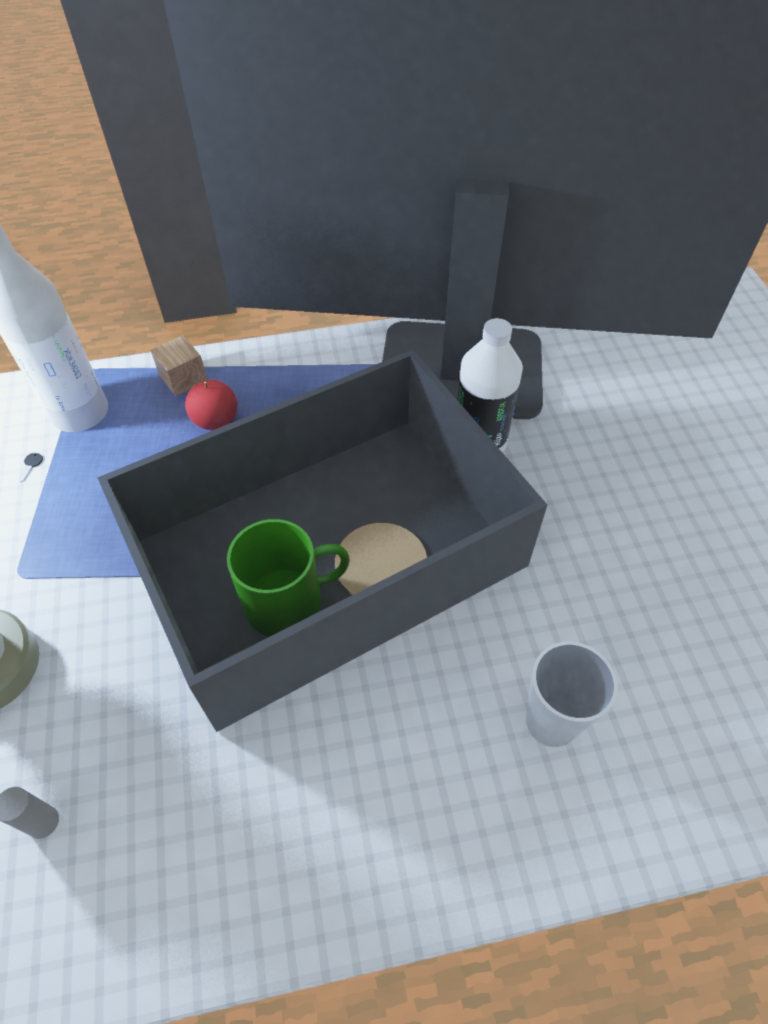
<question>Based on this photo, what's the distance between the key seen at [30, 464] and the bottle seen at [491, 381]? Reply in plain English.</question>
<answer>Approximately 57.9 centimetres.</answer>
<question>How far away does the bottle seen at [491, 381] sit from the point where this was shot? Reply in plain English.</question>
<answer>Roughly 80.1 centimetres.</answer>
<question>In terms of distance from the camera, does the cup seen at [569, 692] exceed the key seen at [30, 464]? True or false?</question>
<answer>False.</answer>
<question>Distance of the mug seen at [276, 567] relative to the cup seen at [569, 692]? Reply in plain English.</question>
<answer>Looks like 33.7 centimetres.</answer>
